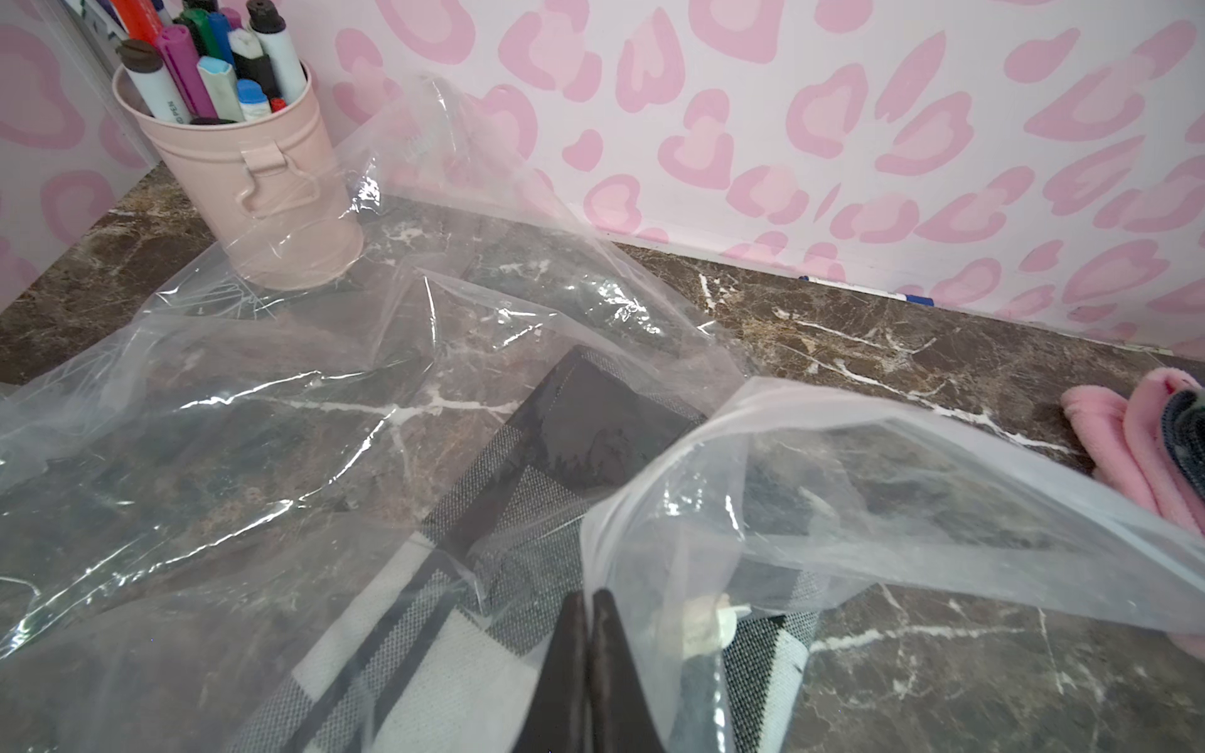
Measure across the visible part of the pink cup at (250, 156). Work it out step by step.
Real size ~ 9.0 cm
Opposite edges: (190, 198), (319, 110)
Size in the image = sqrt((319 - 190)**2 + (198 - 110)**2) = 156 px
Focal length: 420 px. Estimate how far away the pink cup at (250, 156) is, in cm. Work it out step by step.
Distance = focal length * real size / size in the image = 420 * 9.0 / 156 = 24.2 cm
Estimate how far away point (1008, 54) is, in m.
0.29
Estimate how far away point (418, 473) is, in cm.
25.8
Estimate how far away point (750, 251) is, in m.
0.43
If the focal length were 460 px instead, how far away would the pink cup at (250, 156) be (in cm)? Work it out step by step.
Distance = focal length * real size / size in the image = 460 * 9.0 / 156 = 26.5 cm
